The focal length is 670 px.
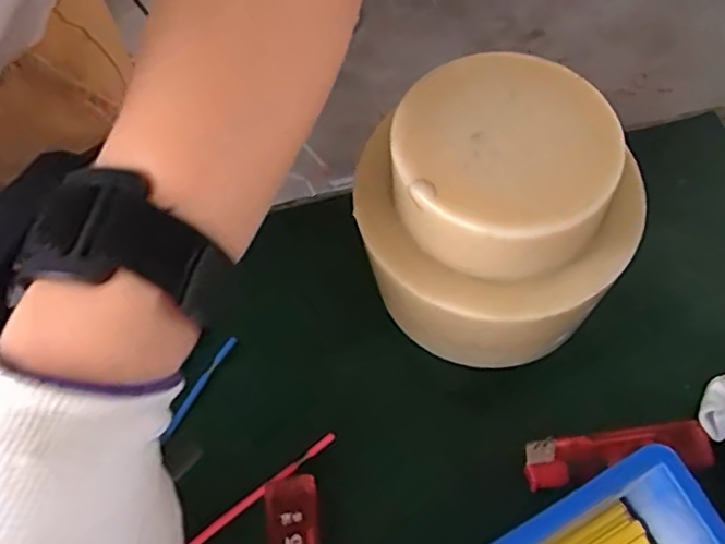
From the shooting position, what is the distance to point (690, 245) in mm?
357

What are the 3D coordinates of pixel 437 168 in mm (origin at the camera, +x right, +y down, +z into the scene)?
(26, -36, 227)

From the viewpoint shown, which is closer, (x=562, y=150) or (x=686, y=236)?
(x=562, y=150)

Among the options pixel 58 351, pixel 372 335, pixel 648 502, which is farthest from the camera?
pixel 372 335

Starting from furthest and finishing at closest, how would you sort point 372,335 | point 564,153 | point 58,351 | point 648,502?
point 372,335 → point 648,502 → point 564,153 → point 58,351

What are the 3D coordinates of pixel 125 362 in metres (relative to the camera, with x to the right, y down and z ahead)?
(-0.063, 0.024, 0.194)

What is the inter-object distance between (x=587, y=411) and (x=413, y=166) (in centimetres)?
18.2

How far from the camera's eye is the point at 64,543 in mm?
189

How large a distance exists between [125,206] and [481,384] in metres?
0.218

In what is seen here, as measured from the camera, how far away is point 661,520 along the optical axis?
264 mm

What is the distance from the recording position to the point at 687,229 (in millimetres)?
364

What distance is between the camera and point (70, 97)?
373 mm

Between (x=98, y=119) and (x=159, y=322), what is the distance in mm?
238

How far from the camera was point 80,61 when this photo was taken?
378 millimetres

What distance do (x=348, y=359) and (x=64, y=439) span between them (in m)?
0.181

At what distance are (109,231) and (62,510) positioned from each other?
73mm

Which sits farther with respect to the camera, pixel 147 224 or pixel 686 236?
pixel 686 236

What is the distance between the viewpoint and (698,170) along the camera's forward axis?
384 mm

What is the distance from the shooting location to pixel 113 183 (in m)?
0.200

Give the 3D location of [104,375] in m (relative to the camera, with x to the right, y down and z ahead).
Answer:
(-0.068, 0.027, 0.190)

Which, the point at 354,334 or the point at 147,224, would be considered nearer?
the point at 147,224

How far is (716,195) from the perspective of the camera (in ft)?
1.229
